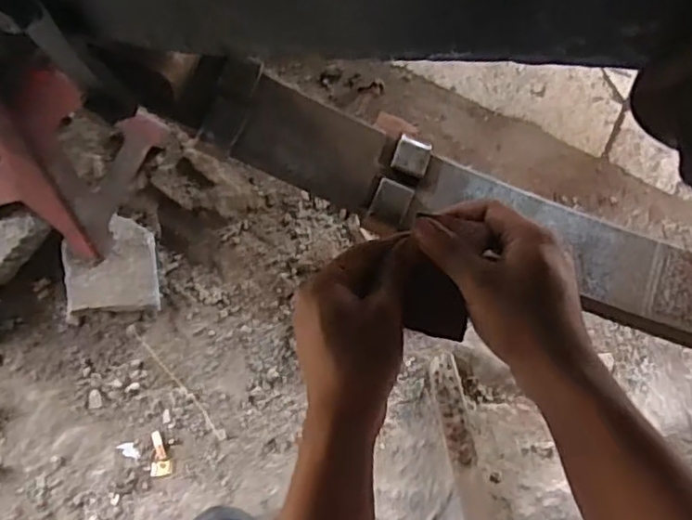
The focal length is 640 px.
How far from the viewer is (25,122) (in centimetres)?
57.9

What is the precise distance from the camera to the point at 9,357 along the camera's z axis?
0.727 m

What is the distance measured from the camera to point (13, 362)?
0.726 m

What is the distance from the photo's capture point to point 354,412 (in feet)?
1.222

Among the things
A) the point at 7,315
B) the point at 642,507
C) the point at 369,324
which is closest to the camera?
the point at 642,507

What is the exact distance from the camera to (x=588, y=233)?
0.486m

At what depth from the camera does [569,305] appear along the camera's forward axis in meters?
0.376

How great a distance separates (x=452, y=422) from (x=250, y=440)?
0.716 ft

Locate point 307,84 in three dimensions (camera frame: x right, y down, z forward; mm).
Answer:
(-47, -215, 782)

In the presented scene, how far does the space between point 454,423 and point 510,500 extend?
98mm

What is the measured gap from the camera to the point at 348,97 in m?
0.778

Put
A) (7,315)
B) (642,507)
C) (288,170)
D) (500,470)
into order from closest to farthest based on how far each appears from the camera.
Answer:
1. (642,507)
2. (288,170)
3. (500,470)
4. (7,315)

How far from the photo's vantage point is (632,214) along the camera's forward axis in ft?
2.477

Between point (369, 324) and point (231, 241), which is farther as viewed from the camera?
point (231, 241)

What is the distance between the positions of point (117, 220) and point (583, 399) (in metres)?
0.559

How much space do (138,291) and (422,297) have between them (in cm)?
40.3

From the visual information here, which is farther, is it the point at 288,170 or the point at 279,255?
the point at 279,255

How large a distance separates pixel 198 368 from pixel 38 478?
0.204 metres

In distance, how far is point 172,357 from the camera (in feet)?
2.353

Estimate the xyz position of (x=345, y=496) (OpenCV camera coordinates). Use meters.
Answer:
(0.000, 0.131, 0.355)

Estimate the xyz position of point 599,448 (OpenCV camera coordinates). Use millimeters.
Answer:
(138, 103, 349)

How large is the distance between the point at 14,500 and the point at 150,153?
1.338ft
